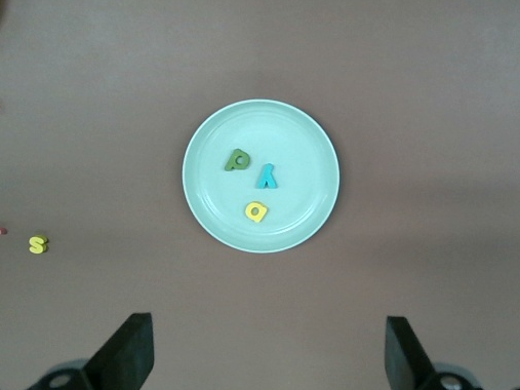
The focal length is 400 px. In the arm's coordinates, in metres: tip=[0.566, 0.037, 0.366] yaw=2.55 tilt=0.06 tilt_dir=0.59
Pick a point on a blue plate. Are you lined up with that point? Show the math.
Blue plate: pixel (272, 131)
Spot straight below the gripper: (294, 178)
Error right in the picture ≈ -0.026 m
Error up in the picture ≈ 0.061 m
Picture right, in the arm's axes = (cos(yaw), sin(yaw)) = (cos(2.55), sin(2.55)) = (-0.830, 0.558)
Picture up, in the arm's axes = (-sin(yaw), cos(yaw)) = (-0.558, -0.830)
Move = error right × picture right + error up × picture up = -0.026 × (-0.830, 0.558) + 0.061 × (-0.558, -0.830) = (-0.012, -0.065) m
New position = tip + move = (0.566, 0.037) + (-0.012, -0.065) = (0.554, -0.028) m
Length of the move = √((-0.012)² + (-0.065)²) = 0.066 m
Lined up (within 0.02 m)? 0.066 ≥ 0.02, so no
